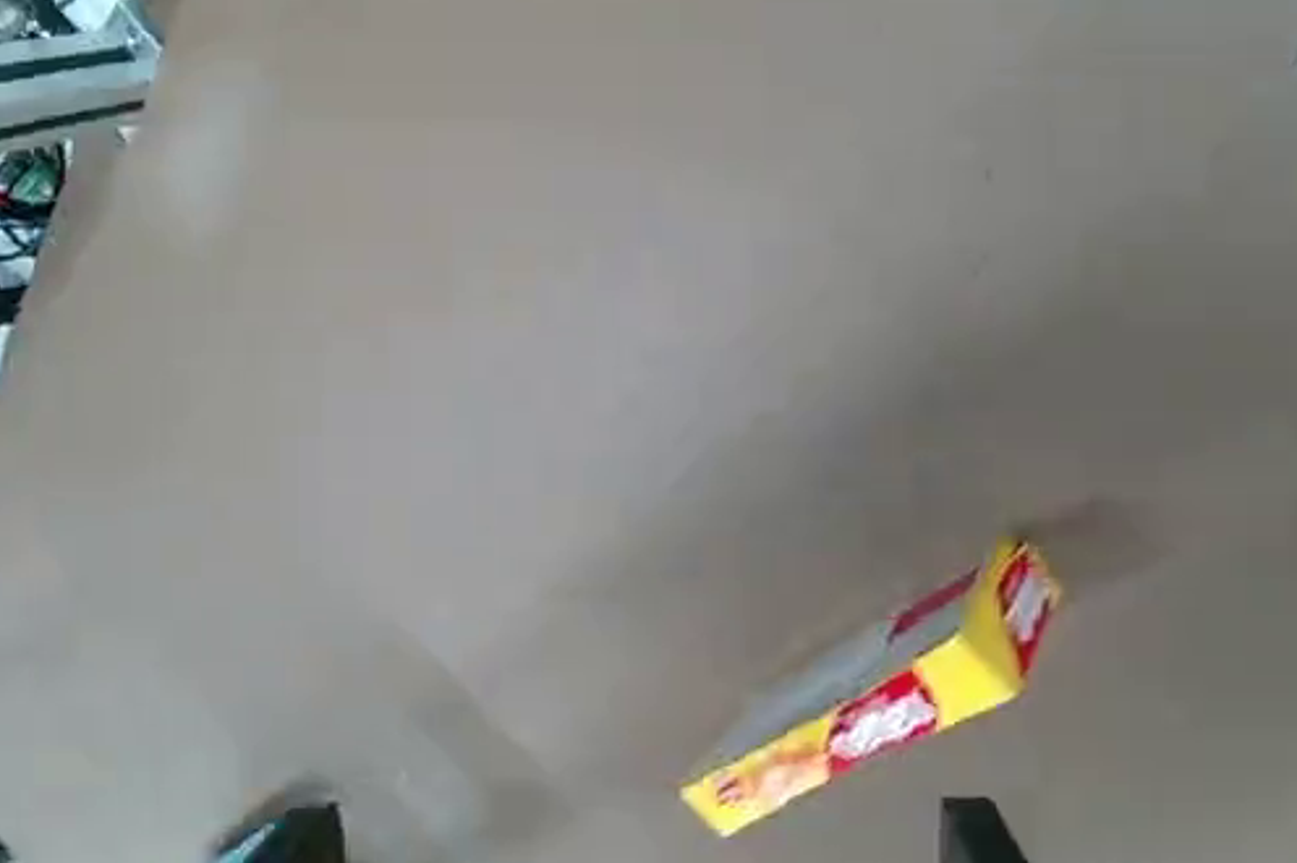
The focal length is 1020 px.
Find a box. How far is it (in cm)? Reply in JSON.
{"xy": [945, 660], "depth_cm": 42.1}
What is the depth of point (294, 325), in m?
0.620
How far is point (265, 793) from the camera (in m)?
0.926
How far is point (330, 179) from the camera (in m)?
0.554
